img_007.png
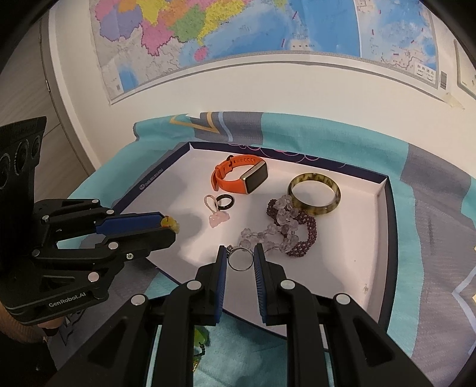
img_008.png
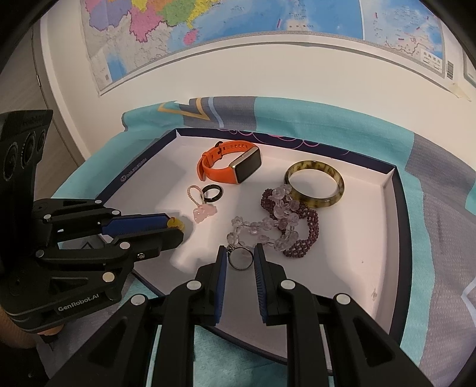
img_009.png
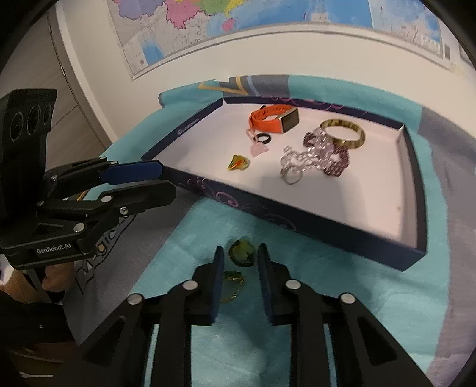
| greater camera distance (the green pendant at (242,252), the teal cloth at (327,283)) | green pendant |
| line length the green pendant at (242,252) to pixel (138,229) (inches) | 5 |
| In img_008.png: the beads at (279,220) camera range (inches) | 5 |
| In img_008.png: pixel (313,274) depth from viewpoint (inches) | 5 |
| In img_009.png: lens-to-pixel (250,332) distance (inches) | 4 |
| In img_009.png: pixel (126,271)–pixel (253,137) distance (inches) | 8 |
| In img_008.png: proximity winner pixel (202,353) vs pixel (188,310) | pixel (188,310) |
